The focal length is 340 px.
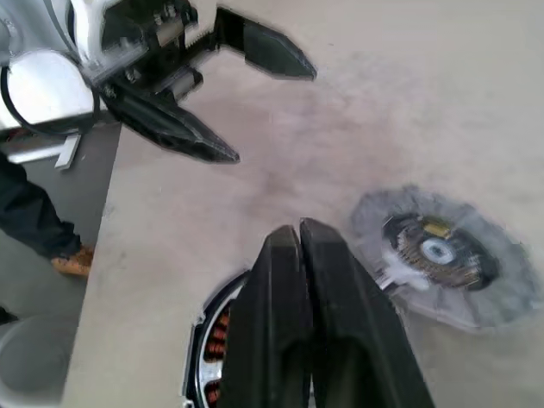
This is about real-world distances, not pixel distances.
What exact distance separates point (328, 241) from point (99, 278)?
17.6cm

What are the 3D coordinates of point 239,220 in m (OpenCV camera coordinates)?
(-0.021, 0.010, 0.216)

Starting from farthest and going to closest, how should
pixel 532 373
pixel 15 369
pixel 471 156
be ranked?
pixel 15 369, pixel 471 156, pixel 532 373

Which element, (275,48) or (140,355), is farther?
(275,48)

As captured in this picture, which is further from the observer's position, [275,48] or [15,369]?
[15,369]

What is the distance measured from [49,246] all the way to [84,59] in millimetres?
1019

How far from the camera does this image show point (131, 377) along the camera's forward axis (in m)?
0.163

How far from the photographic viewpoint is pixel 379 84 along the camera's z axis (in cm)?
29.2

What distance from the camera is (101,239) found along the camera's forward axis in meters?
0.224

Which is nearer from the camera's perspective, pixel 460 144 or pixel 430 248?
pixel 430 248

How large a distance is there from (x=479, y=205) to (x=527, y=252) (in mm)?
35

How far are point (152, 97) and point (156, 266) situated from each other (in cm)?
9.8

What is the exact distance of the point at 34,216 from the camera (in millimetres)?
945

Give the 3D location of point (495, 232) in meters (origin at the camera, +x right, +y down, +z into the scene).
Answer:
(0.119, 0.015, 0.181)

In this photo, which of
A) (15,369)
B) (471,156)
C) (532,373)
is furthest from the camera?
(15,369)

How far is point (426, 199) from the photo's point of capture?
7.87 inches

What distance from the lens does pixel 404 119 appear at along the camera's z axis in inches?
10.13

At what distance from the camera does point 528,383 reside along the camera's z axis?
137 millimetres

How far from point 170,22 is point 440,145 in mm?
195

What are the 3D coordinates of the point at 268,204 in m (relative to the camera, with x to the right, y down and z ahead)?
(-0.002, 0.000, 0.220)

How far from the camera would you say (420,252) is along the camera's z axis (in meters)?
0.176

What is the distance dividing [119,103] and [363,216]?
15.4 cm

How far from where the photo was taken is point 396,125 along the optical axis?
25.4cm
